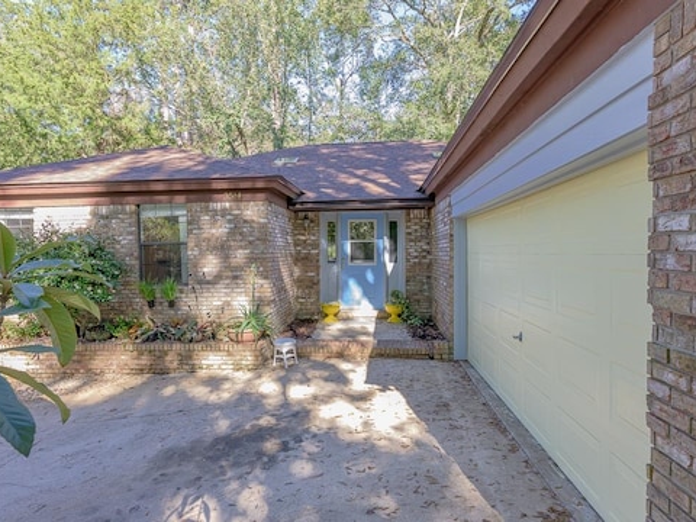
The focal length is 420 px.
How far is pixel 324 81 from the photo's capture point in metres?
22.0

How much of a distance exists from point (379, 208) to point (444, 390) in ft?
14.6

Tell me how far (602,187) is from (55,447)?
533 centimetres

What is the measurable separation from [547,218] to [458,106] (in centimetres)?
1637

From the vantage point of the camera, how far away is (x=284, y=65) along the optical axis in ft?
67.7

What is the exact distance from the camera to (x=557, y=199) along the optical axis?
11.6 ft

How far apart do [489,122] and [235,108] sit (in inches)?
711

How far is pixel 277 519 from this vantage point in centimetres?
294

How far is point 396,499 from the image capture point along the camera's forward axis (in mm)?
3166

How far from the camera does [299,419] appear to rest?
4.71 m

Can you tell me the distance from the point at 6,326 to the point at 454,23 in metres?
20.5

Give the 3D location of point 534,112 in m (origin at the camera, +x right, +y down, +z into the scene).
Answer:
(1.49, -1.19, 3.43)

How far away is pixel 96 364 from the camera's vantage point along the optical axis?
6.53 m

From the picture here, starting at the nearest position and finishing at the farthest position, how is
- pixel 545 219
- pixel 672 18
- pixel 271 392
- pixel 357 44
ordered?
1. pixel 672 18
2. pixel 545 219
3. pixel 271 392
4. pixel 357 44

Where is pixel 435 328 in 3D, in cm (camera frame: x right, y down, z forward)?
(172, 134, 835)

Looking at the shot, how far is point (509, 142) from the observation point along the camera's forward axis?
403cm

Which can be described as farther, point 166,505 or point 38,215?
point 38,215

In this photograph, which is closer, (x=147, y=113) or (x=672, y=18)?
(x=672, y=18)

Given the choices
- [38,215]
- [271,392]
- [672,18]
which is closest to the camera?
[672,18]

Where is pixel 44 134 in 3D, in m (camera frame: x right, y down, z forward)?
(-12.38, -5.16, 16.50)

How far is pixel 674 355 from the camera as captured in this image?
5.52 ft

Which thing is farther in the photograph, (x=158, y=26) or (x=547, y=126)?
(x=158, y=26)

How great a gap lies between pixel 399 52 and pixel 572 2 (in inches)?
815
